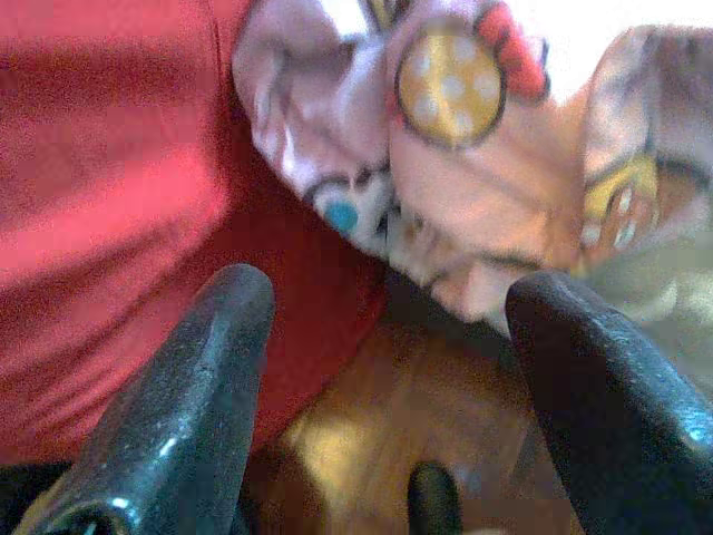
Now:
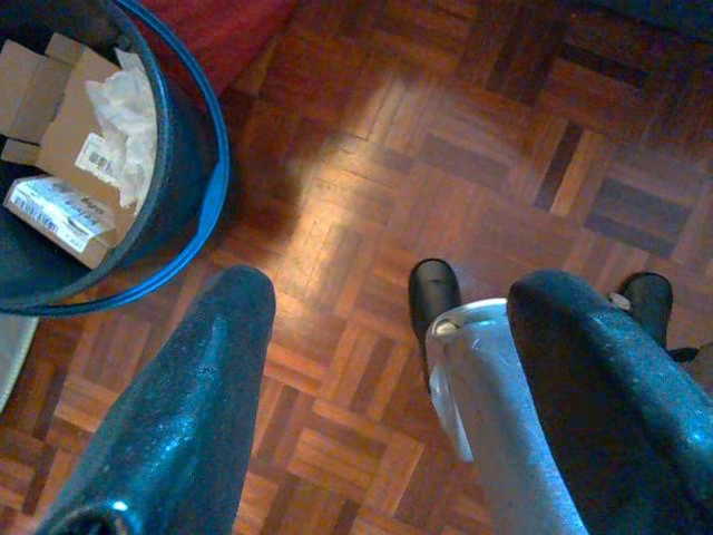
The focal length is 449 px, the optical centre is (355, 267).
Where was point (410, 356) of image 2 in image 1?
out of view
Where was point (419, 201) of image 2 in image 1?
out of view
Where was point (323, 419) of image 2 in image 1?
out of view
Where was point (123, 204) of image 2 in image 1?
out of view
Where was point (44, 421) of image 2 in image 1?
out of view
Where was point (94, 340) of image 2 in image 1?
out of view
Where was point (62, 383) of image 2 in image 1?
out of view
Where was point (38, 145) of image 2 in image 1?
out of view
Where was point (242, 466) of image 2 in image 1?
on the gripper
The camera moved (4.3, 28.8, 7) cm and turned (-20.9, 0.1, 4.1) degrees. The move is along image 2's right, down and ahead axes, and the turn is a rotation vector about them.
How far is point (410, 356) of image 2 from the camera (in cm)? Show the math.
Same point in image 1: out of view, so can't triangulate
Depth ≈ 63.8 cm
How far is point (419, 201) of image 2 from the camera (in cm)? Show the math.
Same point in image 1: out of view, so can't triangulate
Depth ≈ 63.3 cm
